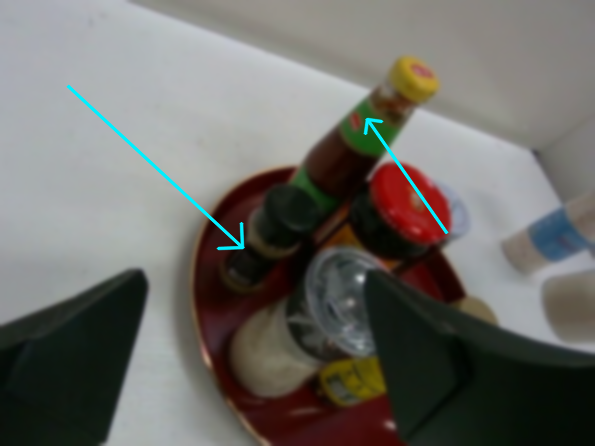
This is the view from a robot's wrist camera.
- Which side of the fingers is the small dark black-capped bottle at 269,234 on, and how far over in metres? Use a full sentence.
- The TCP must translate sideways to align with the small dark black-capped bottle at 269,234, by 0.007 meters right.
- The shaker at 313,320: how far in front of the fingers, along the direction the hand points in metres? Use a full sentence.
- The remaining forward travel before the fingers are even with the shaker at 313,320 is 0.011 meters.
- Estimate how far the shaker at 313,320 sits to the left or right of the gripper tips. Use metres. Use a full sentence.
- The left-right offset of the shaker at 313,320 with respect to the end effector is 0.029 meters right.
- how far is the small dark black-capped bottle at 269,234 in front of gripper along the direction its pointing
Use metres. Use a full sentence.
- To be level with the small dark black-capped bottle at 269,234, the gripper must still advance 0.084 meters.
